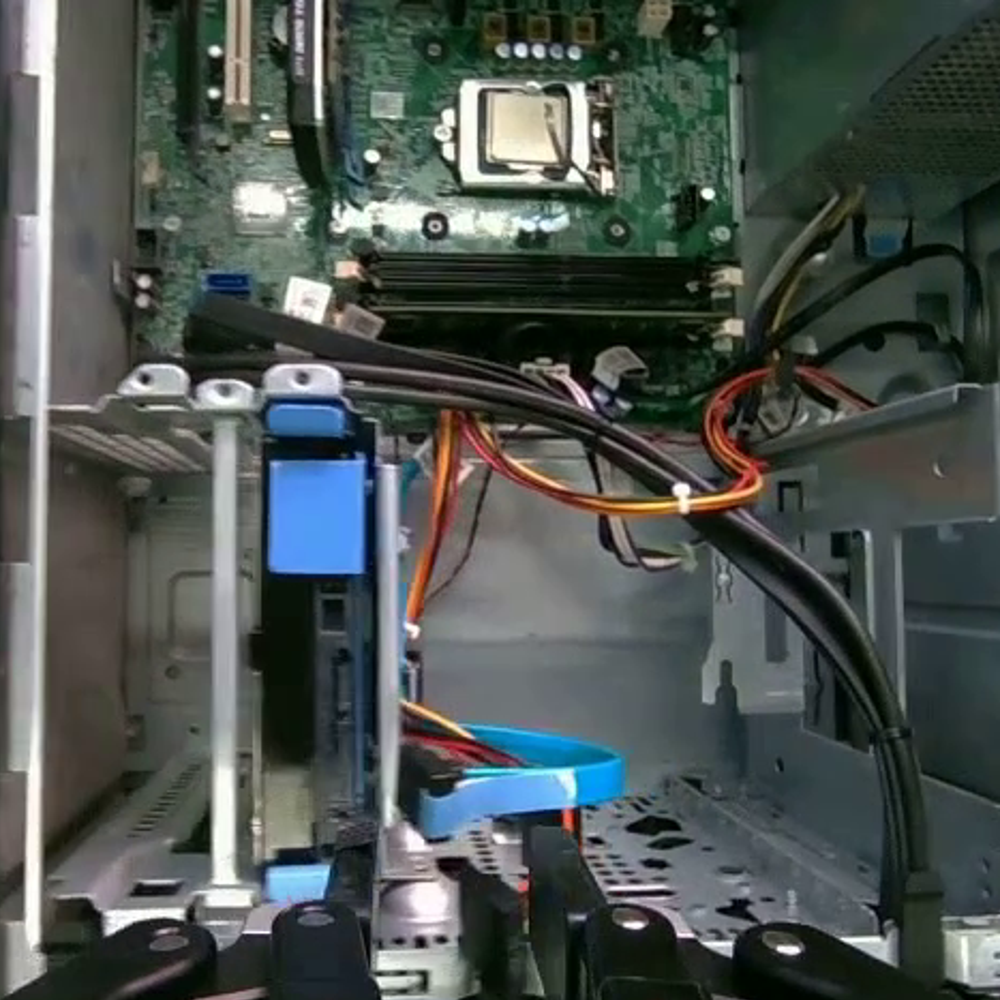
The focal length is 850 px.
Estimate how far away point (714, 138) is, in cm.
35.1
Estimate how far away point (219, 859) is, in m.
0.192
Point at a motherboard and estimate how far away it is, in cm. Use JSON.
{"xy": [495, 180], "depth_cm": 34.0}
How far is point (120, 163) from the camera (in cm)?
32.3
